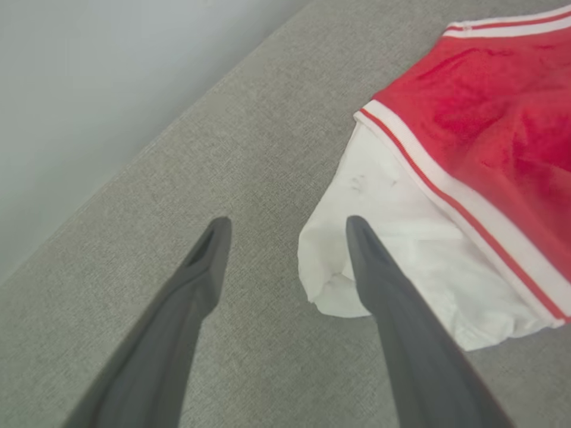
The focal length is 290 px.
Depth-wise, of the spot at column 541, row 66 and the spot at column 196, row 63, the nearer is the spot at column 541, row 66.
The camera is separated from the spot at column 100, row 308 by 19.3 cm.
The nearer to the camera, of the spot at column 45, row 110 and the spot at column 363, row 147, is the spot at column 363, row 147.
